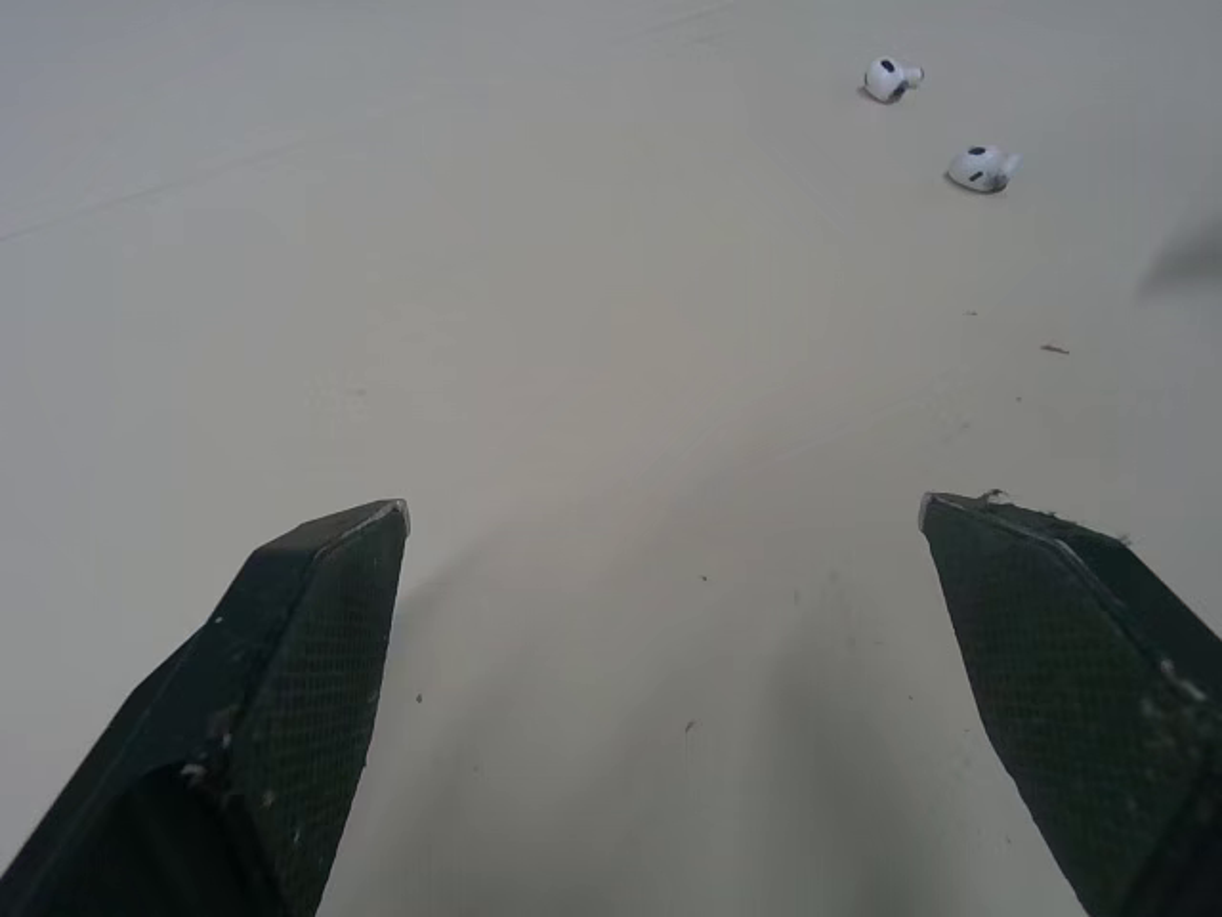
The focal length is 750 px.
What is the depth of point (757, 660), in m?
0.132
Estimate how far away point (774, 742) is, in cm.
12.2
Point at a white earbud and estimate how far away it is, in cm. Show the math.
Position in the image: (888, 77)
Opposite edges: (868, 72), (913, 88)
Size in pixels = √((913 − 868)² + (88 − 72)²) = 48 px
True size ≈ 1.9 cm
Depth = focal length × true size ÷ size in pixels = 750 × 1.9 ÷ 48 = 29.7 cm
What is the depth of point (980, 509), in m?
0.092
